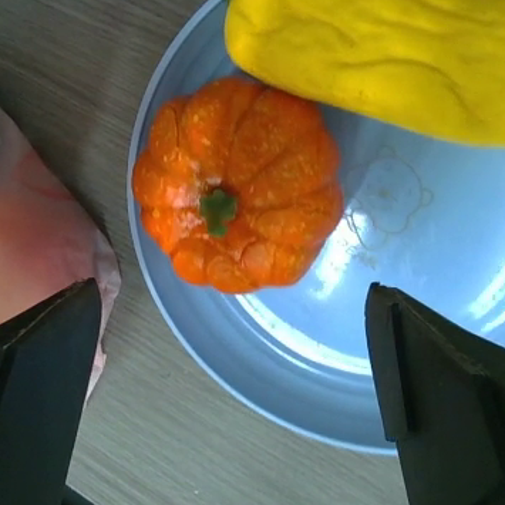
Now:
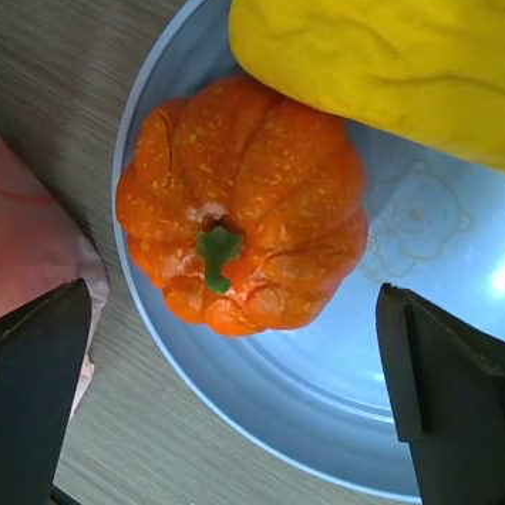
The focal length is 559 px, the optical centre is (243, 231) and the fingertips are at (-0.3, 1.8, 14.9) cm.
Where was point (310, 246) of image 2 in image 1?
[292, 203]
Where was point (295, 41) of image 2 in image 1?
[275, 37]
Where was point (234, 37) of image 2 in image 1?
[228, 40]
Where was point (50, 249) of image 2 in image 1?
[72, 237]
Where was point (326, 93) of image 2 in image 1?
[300, 76]
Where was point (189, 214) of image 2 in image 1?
[193, 181]
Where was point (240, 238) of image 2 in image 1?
[235, 200]
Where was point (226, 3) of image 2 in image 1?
[223, 16]
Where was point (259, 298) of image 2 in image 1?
[252, 252]
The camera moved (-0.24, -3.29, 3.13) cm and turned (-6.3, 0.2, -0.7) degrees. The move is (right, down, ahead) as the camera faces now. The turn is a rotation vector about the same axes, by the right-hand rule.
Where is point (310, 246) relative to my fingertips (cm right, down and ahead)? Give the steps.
In image 1: (292, 203)
Lens distortion: small
With the camera's turn undone = (292, 203) rotated by (6.3, -0.2, 0.7) degrees = (291, 141)
Disparity in y = 141 - 246 = -105 px
Pixels from centre = 141 - 231 = -90 px
Depth = (focal length * move down - pixels from centre * move ahead) / disparity = (559 * (-3.29) - (-90) * 3.13) / (-105) = (-1839.11 - (-281.7)) / (-105) = -1557.41 / (-105) = 14.8 cm
Right of the camera = (x - centre x) * depth / focal length = (310 - 243) * 14.8 / 559 = 1.8 cm
Down from the camera = (y - centre y) * depth / focal length = (246 - 231) * 14.8 / 559 = 0.4 cm
Offset = (right, down, depth) - fingertips = (1.8, 0.4, 14.8) - (-0.3, 1.8, 14.9) = (2.1, -1.4, -0.1) cm
Is that point where the fingertips would close? maybe
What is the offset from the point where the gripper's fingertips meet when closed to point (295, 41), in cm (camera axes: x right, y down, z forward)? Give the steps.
In image 1: (275, 37)
Lens distortion: small
With the camera's turn undone = (275, 37) rotated by (6.3, -0.2, 0.7) degrees = (277, -34)
Disparity in y = -34 - 41 = -75 px
Pixels from centre = -34 - 231 = -265 px
Depth = (focal length * move down - pixels from centre * move ahead) / disparity = (559 * (-3.29) - (-265) * 3.13) / (-75) = (-1839.11 - (-829.45)) / (-75) = -1009.66 / (-75) = 13.5 cm
Right of the camera = (x - centre x) * depth / focal length = (295 - 243) * 13.5 / 559 = 1.3 cm
Down from the camera = (y - centre y) * depth / focal length = (41 - 231) * 13.5 / 559 = -4.6 cm
Offset = (right, down, depth) - fingertips = (1.3, -4.6, 13.5) - (-0.3, 1.8, 14.9) = (1.6, -6.4, -1.4) cm
Is that point where the fingertips would close? no
